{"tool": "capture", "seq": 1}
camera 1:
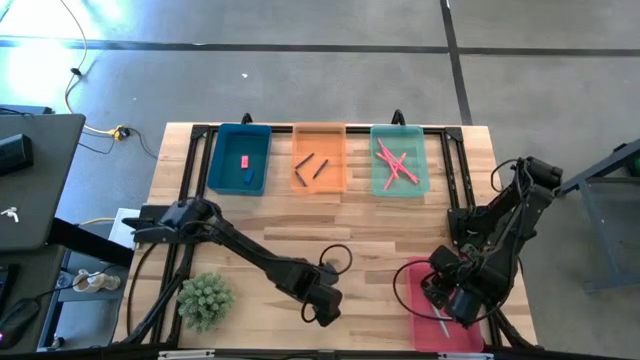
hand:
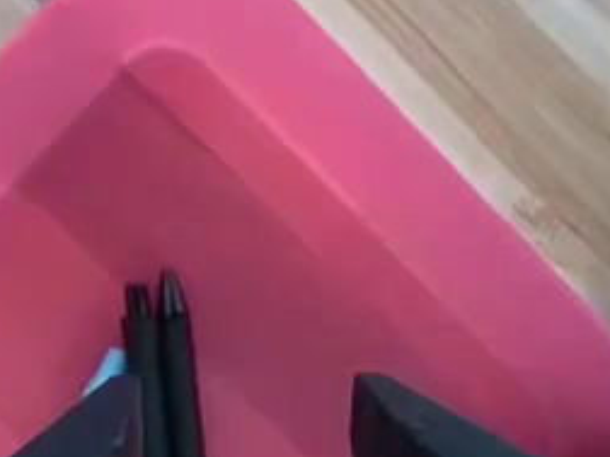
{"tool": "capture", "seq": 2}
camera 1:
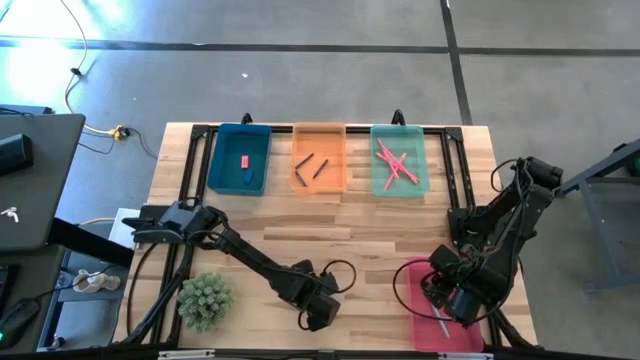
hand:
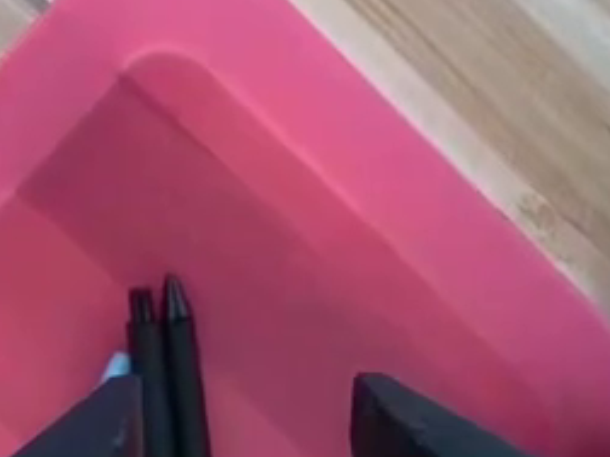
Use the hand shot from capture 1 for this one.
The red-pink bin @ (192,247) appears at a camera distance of 0.218 metres.
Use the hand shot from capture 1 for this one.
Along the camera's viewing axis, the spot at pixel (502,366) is 0.236 metres out.
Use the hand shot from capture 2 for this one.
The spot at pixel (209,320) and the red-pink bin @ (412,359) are 0.059 metres apart.
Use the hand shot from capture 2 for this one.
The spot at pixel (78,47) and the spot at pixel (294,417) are 0.120 metres apart.
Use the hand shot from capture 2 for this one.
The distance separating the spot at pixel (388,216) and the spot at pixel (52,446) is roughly 0.160 metres.
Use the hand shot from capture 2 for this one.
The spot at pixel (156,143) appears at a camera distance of 0.215 metres.
